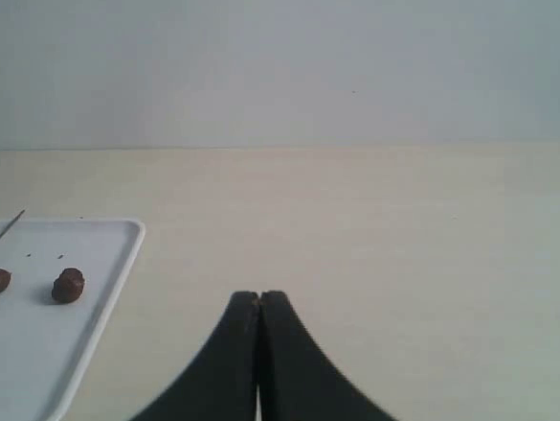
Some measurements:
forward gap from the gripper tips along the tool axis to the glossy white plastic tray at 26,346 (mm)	208
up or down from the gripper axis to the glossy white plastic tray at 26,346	down
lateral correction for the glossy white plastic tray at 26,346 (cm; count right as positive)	-17.8
